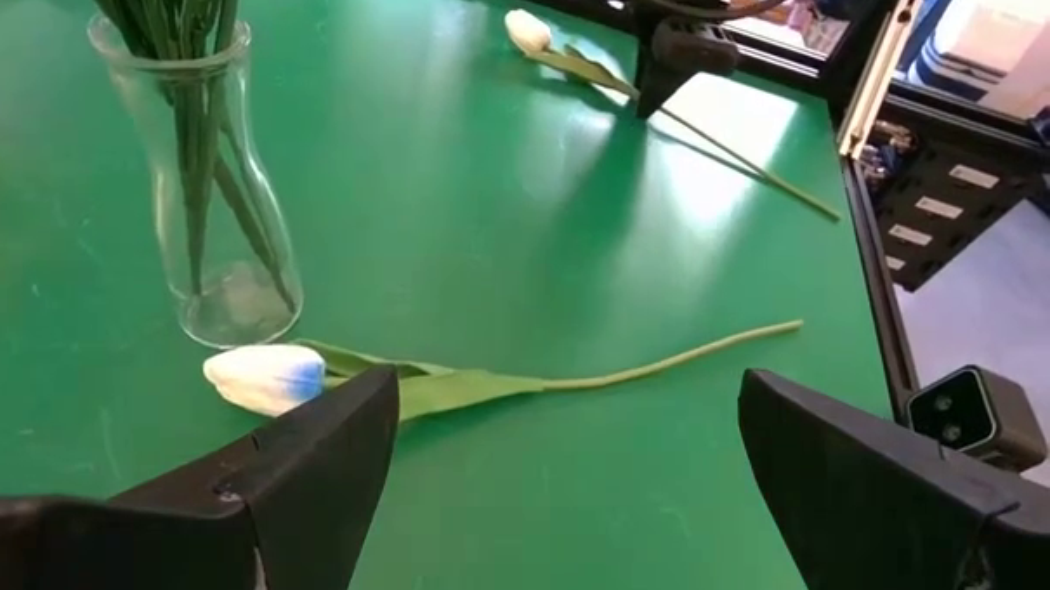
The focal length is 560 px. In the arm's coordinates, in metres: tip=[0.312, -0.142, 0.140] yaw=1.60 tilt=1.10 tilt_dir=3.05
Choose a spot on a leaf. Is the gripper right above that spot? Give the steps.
Leaf: at (453, 389)
Where the gripper would land: below the picture
Error right in the picture ≈ 0.000 m
Error up in the picture ≈ 0.093 m
Picture right, in the arm's axes = (cos(yaw), sin(yaw)) = (cos(1.60), sin(1.60)) = (-0.029, 1.000)
Picture up, in the arm's axes = (-sin(yaw), cos(yaw)) = (-1.000, -0.029)
Move = error right · picture right + error up · picture up = 0.000 · (-0.029, 1.000) + 0.093 · (-1.000, -0.029) = (-0.093, -0.003) m
Goal = tip + move = (0.312, -0.142) + (-0.093, -0.003) = (0.219, -0.145) m
Distance to move = √((-0.093)² + (-0.003)²) = 0.093 m
Lined up (within 0.02 m)? 0.093 ≥ 0.02, so no
